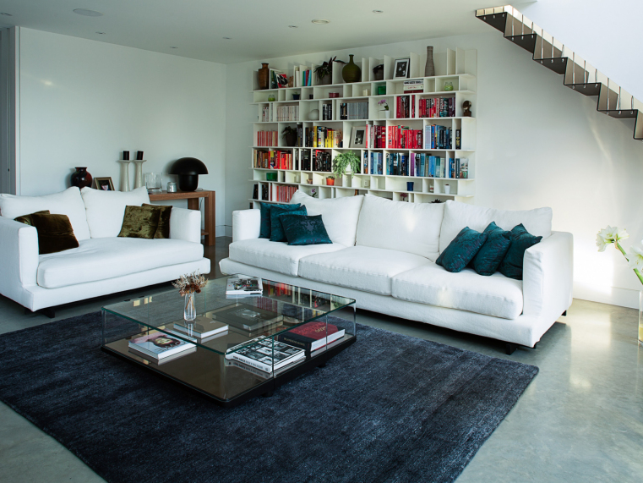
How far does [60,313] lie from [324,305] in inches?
90.8

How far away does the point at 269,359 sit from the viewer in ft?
9.24

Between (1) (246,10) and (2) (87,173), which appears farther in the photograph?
(2) (87,173)

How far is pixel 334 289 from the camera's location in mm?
4324

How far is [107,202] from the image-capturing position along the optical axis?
16.9 feet

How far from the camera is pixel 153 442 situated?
2367 mm

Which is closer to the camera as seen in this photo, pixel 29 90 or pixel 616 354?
pixel 616 354

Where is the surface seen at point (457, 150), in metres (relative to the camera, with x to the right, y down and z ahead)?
(1.43, -0.95, 5.55)

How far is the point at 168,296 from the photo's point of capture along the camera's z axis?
345 centimetres

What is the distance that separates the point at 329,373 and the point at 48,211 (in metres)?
3.04

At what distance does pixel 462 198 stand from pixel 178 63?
14.4ft

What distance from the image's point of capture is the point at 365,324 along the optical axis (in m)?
4.08

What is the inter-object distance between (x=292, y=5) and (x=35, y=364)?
140 inches

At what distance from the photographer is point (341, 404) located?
9.01 ft

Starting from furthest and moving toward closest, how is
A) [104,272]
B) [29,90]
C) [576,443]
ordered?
1. [29,90]
2. [104,272]
3. [576,443]

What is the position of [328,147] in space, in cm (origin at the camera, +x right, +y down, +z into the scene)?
(9, -118, 666)

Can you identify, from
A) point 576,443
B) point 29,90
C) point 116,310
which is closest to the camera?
point 576,443

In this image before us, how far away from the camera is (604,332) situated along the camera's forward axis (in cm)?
397

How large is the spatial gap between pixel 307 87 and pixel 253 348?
4611 mm

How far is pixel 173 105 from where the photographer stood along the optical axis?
738 cm

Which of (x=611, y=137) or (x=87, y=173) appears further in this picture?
(x=87, y=173)

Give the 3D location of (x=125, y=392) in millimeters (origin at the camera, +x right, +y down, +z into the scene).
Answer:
(-1064, 817, 2872)

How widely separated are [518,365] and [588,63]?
258 cm
